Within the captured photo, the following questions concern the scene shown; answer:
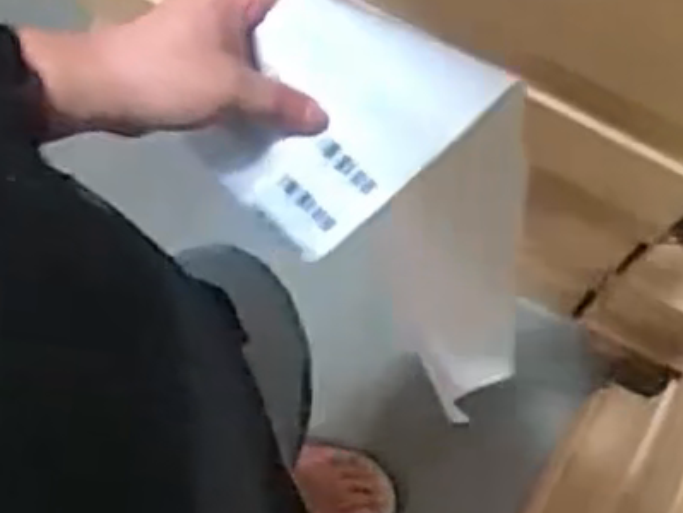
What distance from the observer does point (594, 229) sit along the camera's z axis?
45.70 inches

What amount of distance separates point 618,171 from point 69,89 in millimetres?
466

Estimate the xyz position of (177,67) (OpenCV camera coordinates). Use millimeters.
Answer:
(-73, -85, 534)

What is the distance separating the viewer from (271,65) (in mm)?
557

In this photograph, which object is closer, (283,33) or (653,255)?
(283,33)

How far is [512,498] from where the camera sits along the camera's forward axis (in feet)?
4.679

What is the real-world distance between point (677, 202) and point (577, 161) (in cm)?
8.3

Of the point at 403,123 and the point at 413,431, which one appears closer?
the point at 403,123

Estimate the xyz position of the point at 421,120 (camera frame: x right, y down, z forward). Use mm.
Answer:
(39, -65, 565)

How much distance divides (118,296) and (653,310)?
966 millimetres

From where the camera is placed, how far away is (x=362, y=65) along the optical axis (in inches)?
21.91

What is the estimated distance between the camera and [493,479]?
1.441 meters

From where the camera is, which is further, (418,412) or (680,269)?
(418,412)

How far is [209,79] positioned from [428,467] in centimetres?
100.7

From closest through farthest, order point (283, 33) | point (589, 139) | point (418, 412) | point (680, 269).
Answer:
point (283, 33), point (589, 139), point (680, 269), point (418, 412)

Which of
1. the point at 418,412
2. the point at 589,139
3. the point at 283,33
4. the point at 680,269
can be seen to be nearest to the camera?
the point at 283,33

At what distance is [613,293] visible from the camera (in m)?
1.239

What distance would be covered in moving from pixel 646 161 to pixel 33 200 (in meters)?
0.581

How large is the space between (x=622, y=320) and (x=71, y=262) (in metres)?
1.002

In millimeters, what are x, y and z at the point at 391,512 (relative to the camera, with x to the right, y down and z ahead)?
(58, 292, 1370)

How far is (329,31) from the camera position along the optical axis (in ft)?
1.812

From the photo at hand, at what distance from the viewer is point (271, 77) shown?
556mm

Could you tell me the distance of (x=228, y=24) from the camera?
541mm
